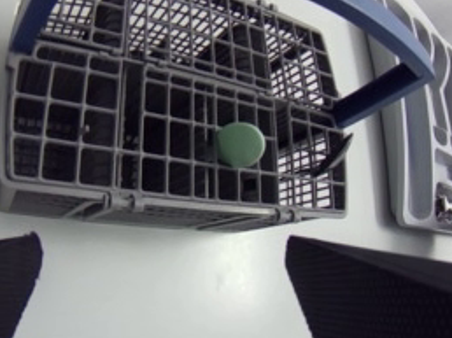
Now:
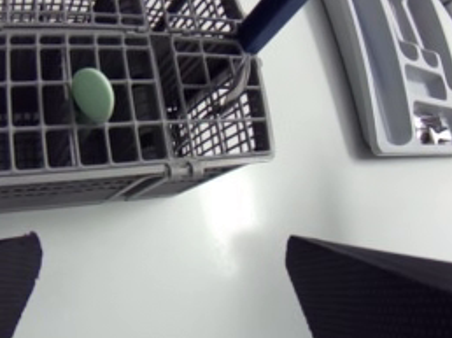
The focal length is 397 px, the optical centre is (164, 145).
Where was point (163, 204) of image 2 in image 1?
[224, 237]
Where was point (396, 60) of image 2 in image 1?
[429, 143]
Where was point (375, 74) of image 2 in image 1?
[410, 154]
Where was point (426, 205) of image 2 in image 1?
hidden
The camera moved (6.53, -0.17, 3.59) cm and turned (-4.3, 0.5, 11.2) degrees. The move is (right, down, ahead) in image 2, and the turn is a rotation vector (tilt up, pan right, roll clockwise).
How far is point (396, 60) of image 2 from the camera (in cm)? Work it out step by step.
Same point in image 1: (429, 143)
Lens distortion: too large to triangulate
Depth by eye ≈ 43.9 cm
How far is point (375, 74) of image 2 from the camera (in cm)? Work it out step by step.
Same point in image 1: (410, 154)
Lens distortion: too large to triangulate
Depth by eye ≈ 46.5 cm
